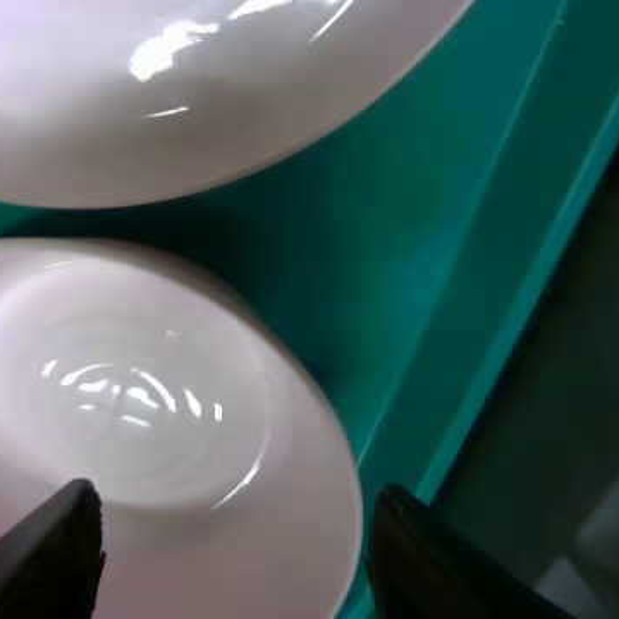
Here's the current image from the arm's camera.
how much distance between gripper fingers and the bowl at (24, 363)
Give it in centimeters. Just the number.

6.8

